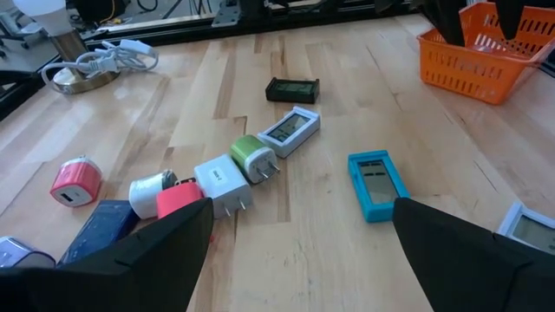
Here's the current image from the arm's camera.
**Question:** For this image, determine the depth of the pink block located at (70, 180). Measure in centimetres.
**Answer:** 24.2 cm

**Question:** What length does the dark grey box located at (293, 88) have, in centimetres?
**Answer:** 6.5 cm

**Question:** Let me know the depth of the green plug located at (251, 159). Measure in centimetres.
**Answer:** 23.7 cm

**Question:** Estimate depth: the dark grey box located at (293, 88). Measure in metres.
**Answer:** 0.343 m

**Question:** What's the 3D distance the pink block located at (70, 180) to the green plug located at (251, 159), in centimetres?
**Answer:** 15.9 cm

